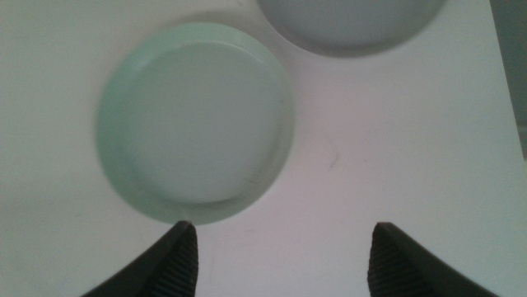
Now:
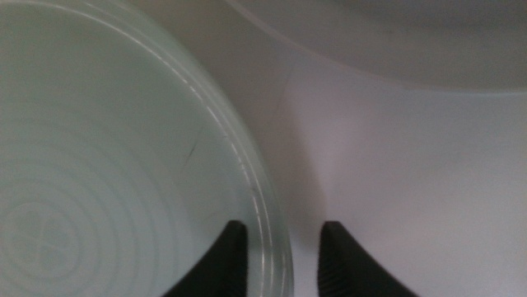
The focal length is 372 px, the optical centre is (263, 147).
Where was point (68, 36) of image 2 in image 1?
[219, 52]
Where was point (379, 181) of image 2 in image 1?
[333, 103]
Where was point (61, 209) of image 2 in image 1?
[204, 119]
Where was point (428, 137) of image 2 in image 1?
[350, 86]
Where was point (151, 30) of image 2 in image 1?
[250, 50]
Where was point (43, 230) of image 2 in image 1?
[194, 129]
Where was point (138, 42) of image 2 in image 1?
[245, 53]
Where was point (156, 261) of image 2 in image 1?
[244, 139]
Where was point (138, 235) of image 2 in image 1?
[237, 128]
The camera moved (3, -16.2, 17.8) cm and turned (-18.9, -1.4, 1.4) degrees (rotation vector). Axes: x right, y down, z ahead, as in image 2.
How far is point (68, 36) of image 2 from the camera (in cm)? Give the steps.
Same point in image 1: (219, 52)
Lens distortion: small
With the camera's turn undone = (219, 52) rotated by (18.9, 1.4, -1.4) degrees = (218, -95)
Disparity in x = 218 − 68 = 150 px
Pixels from centre = 218 − 263 = -45 px
Depth = (focal length × move right − pixels from centre × move ahead) / disparity = (372 × 3 − (-45) × 17.8) / 150 = (1116 − (-801)) / 150 = 1917 / 150 = 12.8 cm
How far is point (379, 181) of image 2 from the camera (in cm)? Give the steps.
Same point in image 1: (333, 103)
Lens distortion: small
With the camera's turn undone = (333, 103) rotated by (18.9, 1.4, -1.4) degrees = (347, -34)
Disparity in y = -34 − 181 = -215 px
Pixels from centre = -34 − 147 = -181 px
Depth = (focal length × move down − pixels from centre × move ahead) / disparity = (372 × (-16.2) − (-181) × 17.8) / (-215) = (-6026.4 − (-3221.8)) / (-215) = -2804.6 / (-215) = 13.0 cm
